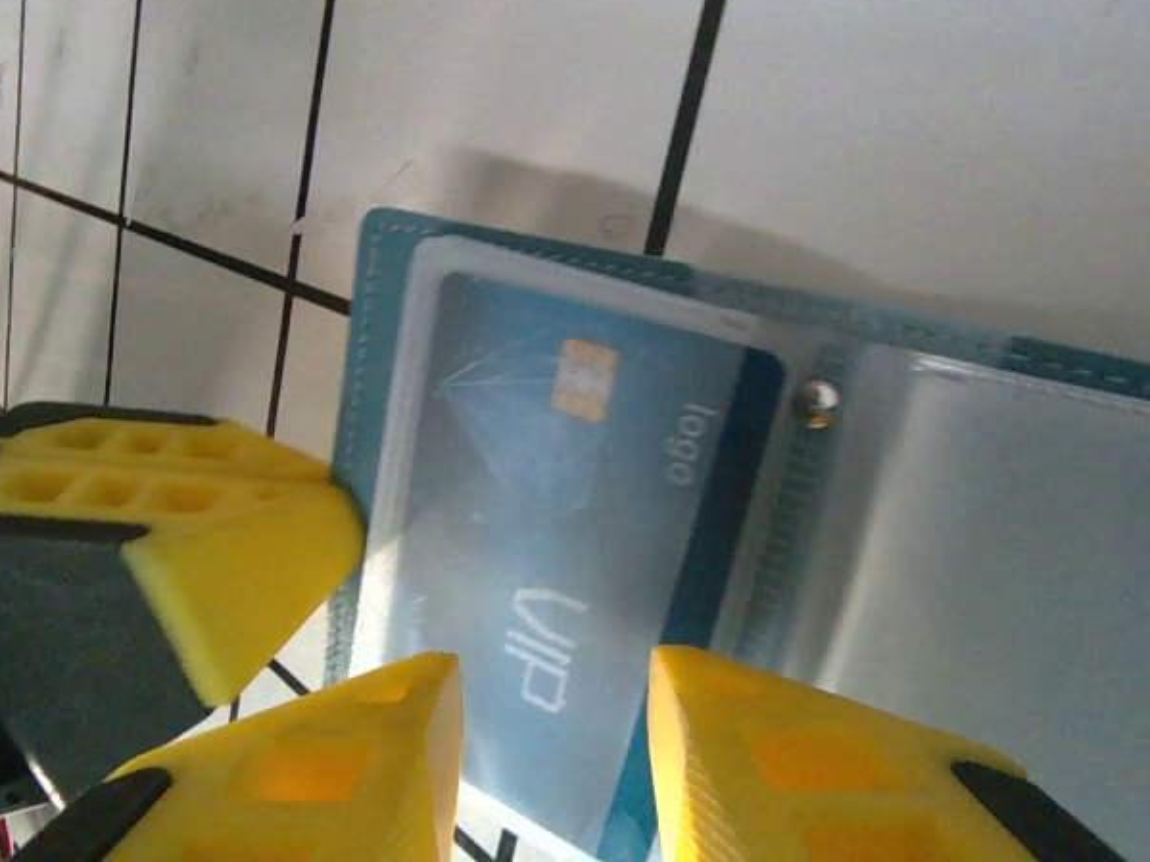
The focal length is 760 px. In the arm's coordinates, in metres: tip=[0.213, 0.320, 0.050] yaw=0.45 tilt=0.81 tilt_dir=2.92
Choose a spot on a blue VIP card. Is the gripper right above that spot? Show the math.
Blue VIP card: at (584, 440)
Where the gripper would land: (643, 647)
Error right in the picture ≈ -0.008 m
Error up in the picture ≈ 0.030 m
Picture right, in the arm's axes = (cos(yaw), sin(yaw)) = (cos(0.45), sin(0.45)) = (0.900, 0.435)
Picture up, in the arm's axes = (-sin(yaw), cos(yaw)) = (-0.435, 0.900)
Move = error right · picture right + error up · picture up = -0.008 · (0.900, 0.435) + 0.030 · (-0.435, 0.900) = (-0.020, 0.024) m
Target = tip + move = (0.213, 0.320) + (-0.020, 0.024) = (0.193, 0.344) m
Length of the move = √((-0.020)² + 0.024²) = 0.031 m
Lined up (within 0.02 m)? 0.031 ≥ 0.02, so no
